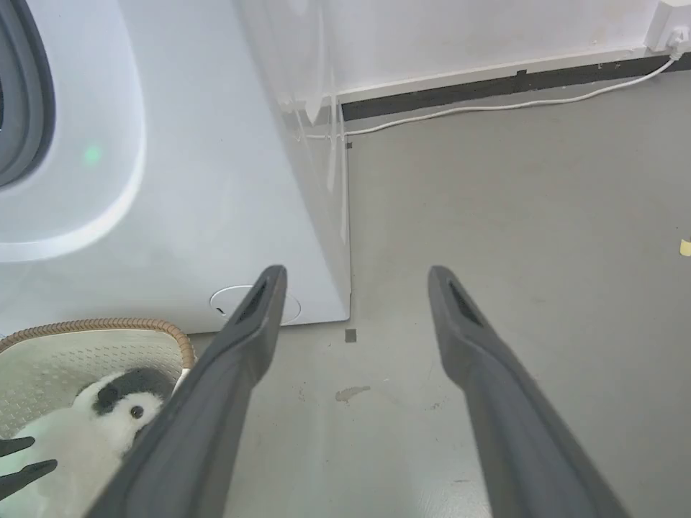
(1) Compute the depth of point (349, 266) in camera coordinates. Use metres. Number only.
Solution: 0.567
(2) Let me know the depth of point (10, 211). Use metres. Number only.
Solution: 0.336
(3) Find which of point (381, 493) and point (561, 42) lies farther from the camera.
Solution: point (561, 42)
(4) What is the distance between the camera and point (67, 353) in metres? Number only.
Solution: 0.445
(5) How far apart are point (381, 493) and point (67, 353) in real space, point to point in metres? Number only.
Solution: 0.425
(6) What's the distance between point (10, 211) and point (177, 248) in metres? Number only.
Solution: 0.166
